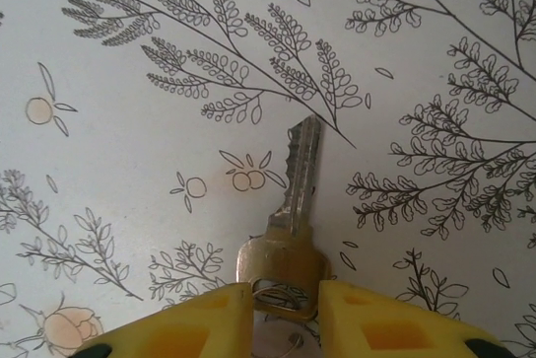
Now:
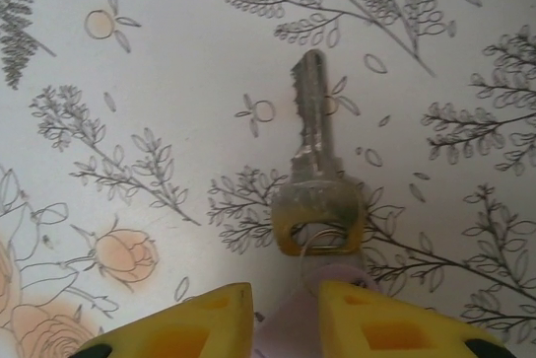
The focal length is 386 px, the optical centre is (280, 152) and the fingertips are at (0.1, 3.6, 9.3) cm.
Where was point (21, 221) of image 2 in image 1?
out of view
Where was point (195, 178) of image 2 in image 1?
[135, 254]
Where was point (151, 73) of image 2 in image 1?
[88, 155]
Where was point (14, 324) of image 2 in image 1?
out of view
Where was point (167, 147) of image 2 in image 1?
[107, 225]
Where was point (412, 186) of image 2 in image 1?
[342, 255]
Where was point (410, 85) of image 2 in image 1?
[333, 156]
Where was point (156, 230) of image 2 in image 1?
[101, 306]
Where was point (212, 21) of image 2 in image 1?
[143, 103]
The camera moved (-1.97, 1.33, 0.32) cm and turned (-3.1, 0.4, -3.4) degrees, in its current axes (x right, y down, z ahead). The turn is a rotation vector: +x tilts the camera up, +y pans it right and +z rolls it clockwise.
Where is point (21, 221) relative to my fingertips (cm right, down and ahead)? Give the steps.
Same point in image 1: out of view, so can't triangulate
Depth ≈ 11.4 cm
Right of the camera ≈ -7.8 cm
Down from the camera ≈ 2.1 cm
From the fingertips = (right, down, depth) − fingertips = (-7.8, 2.1, 11.4) − (0.1, 3.6, 9.3) = (-7.9, -1.5, 2.1) cm
Between the fingers? no
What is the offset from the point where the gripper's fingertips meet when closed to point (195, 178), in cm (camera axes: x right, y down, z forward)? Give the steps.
Same point in image 1: (135, 254)
Lens distortion: small
Corrected for the turn = (135, 254) rotated by (3.1, -0.4, 3.4) degrees = (129, 223)
Parallax in x = 129 − 195 = -66 px
Pixels from centre = 129 − 280 = -151 px
Depth = (focal length × move right − pixels from centre × move ahead) ÷ parallax = (386 × (-1.97) − (-151) × 0.32) ÷ (-66) = (-760.42 − (-48.32)) ÷ (-66) = -712.1 ÷ (-66) = 10.8 cm
Right of the camera = (x − centre x) × depth ÷ focal length = (195 − 280) × 10.8 ÷ 386 = -2.4 cm
Down from the camera = (y − centre y) × depth ÷ focal length = (178 − 152) × 10.8 ÷ 386 = 0.7 cm
From the fingertips = (right, down, depth) − fingertips = (-2.4, 0.7, 10.8) − (0.1, 3.6, 9.3) = (-2.5, -2.9, 1.5) cm
Between the fingers? no
